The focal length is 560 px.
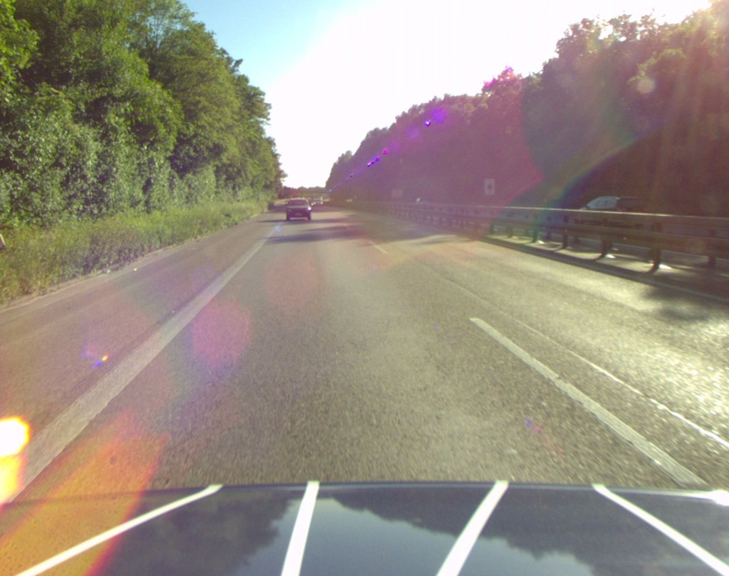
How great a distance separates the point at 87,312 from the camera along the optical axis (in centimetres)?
855

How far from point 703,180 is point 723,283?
96.8 feet

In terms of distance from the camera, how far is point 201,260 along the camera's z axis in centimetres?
1506

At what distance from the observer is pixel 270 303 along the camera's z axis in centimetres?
900

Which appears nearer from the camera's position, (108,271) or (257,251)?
(108,271)

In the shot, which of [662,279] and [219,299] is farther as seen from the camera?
[662,279]

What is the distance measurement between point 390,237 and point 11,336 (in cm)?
1574

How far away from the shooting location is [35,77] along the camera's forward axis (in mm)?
14716

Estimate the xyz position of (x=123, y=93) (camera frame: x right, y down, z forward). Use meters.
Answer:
(-8.88, -7.08, 18.83)

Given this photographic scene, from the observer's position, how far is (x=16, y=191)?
13.8 meters

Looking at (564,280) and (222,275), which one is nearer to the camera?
(564,280)

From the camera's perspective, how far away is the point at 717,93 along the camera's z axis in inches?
1206

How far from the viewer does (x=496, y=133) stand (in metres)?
63.6

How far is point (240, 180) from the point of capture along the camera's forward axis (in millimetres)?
66130

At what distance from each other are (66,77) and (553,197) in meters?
46.3

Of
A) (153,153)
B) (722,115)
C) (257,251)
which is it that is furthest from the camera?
(722,115)

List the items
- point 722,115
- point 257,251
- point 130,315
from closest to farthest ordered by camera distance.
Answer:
point 130,315 < point 257,251 < point 722,115

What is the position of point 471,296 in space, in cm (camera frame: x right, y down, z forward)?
(166, 10, 933)

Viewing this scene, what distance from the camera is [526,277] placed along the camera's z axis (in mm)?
11226

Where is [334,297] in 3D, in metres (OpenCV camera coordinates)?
(-0.56, 0.12, 9.42)

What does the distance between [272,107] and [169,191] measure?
3915 cm

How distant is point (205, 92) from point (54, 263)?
28936 millimetres

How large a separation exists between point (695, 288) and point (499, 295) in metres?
3.27
